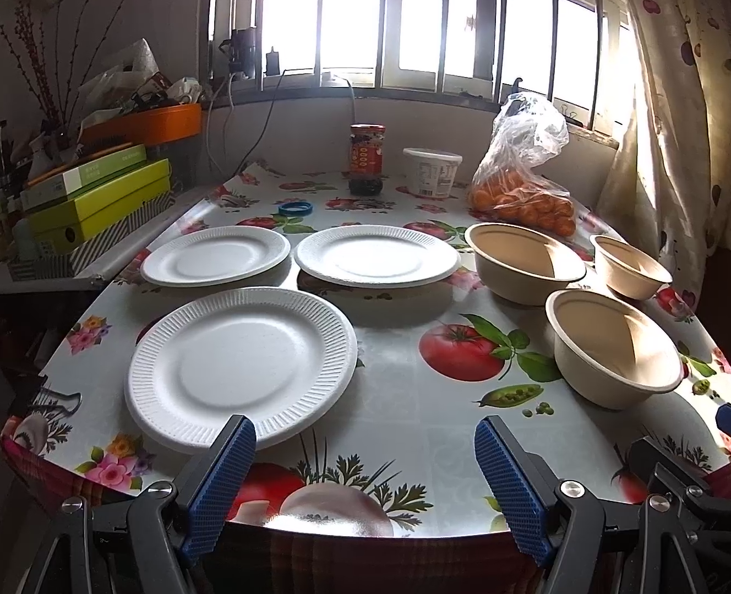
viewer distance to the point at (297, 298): 28.8 cm.
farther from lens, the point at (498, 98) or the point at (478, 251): The point at (498, 98).
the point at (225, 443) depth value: 8.6 cm.
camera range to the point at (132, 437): 16.7 cm.
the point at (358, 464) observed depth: 16.8 cm.
